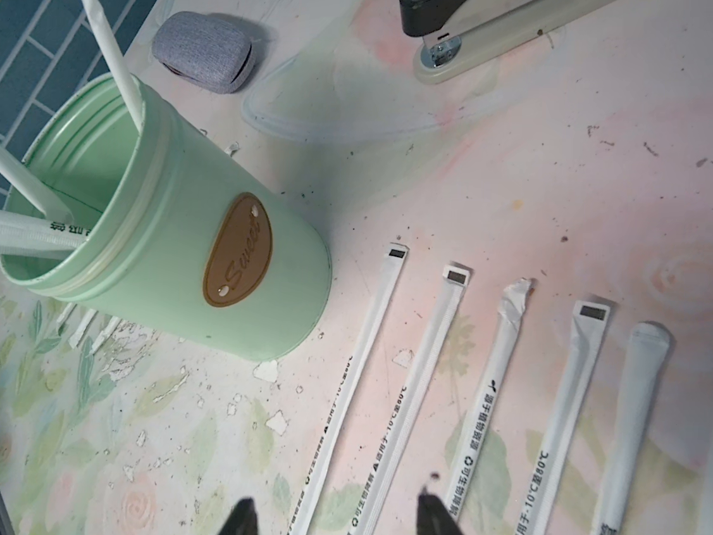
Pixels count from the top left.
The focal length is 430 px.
distance the brown oval label located at (237, 249) and the laid-out straws located at (635, 401)
Options: 0.36 meters | 0.20 meters
0.20 meters

I'm curious how long the brown oval label located at (237, 249) is.
Options: 0.03 meters | 0.06 meters | 0.01 meters
0.06 meters

